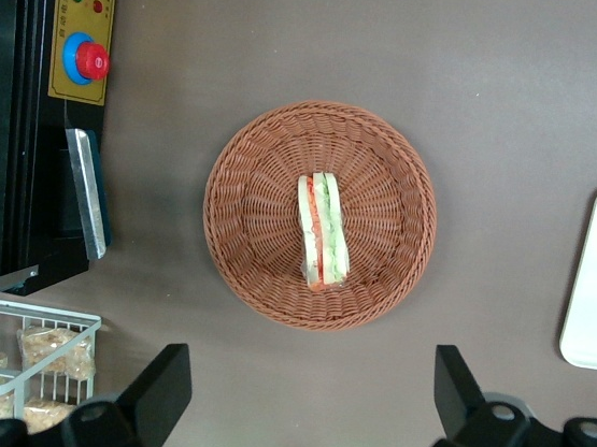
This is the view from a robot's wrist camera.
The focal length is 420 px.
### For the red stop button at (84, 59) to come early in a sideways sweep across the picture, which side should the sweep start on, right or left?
left

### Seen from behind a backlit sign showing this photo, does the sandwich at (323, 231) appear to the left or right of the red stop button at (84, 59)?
left

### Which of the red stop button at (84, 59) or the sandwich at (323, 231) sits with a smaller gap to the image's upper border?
the red stop button

